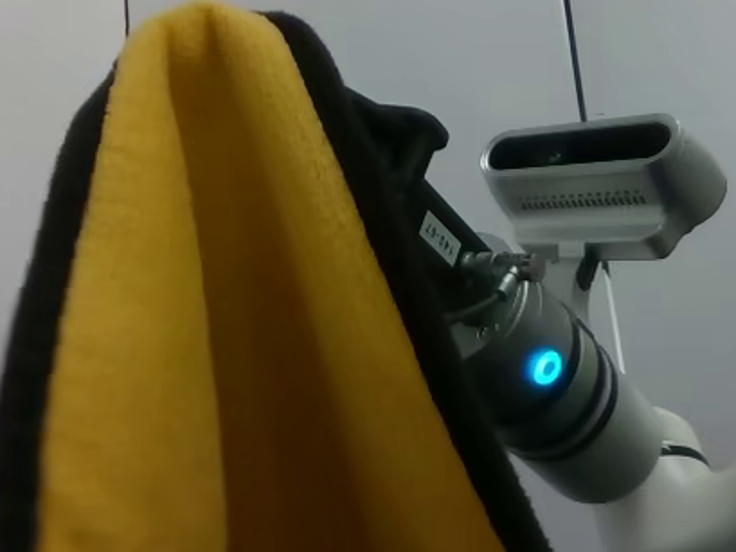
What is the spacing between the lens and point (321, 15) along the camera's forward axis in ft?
3.250

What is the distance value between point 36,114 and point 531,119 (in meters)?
0.399

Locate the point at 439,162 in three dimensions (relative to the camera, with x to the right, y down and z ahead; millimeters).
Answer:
(60, -95, 914)

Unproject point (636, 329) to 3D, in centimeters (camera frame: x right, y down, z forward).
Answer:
(35.0, 7.1, 143.6)

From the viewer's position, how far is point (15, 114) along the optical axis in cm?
85.6

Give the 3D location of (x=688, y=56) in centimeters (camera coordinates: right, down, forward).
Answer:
(44.7, -30.7, 154.6)

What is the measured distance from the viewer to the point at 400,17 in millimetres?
967

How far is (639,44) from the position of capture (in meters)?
1.579

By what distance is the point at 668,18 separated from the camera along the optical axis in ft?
5.182

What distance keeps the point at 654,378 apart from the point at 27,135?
0.869 meters

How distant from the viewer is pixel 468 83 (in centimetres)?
92.7

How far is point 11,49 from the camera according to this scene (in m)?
0.872

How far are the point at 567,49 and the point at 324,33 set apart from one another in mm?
218

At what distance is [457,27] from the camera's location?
94.7 centimetres

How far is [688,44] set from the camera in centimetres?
155.3

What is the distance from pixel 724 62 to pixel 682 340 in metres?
0.403
